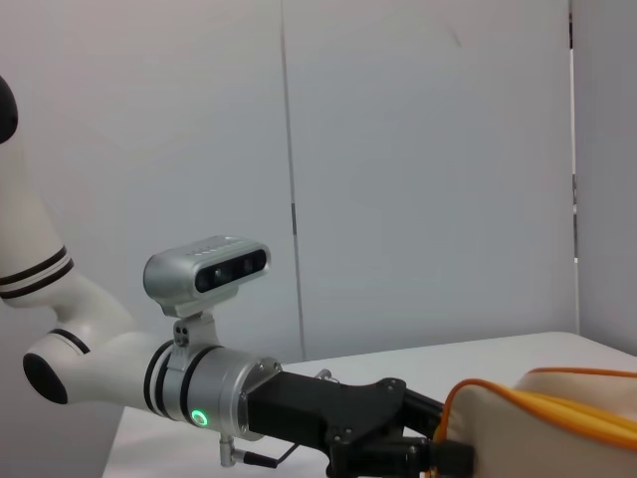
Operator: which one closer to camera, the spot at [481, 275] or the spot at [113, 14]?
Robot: the spot at [113, 14]
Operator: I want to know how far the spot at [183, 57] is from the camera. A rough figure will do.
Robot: 799 millimetres
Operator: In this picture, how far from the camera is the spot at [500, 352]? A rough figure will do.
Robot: 830 millimetres
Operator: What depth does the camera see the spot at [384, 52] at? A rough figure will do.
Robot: 847 millimetres
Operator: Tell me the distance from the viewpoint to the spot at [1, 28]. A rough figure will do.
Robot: 754 millimetres
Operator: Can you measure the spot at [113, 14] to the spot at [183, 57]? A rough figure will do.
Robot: 99 millimetres
